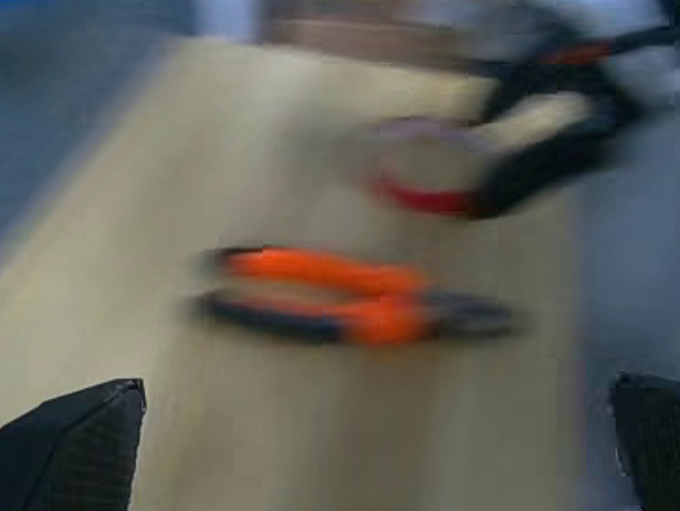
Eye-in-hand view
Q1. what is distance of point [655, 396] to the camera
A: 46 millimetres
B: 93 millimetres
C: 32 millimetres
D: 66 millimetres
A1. B

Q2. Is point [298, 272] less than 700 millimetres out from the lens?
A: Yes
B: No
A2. A

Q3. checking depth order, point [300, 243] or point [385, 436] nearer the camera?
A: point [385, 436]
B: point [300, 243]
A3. A

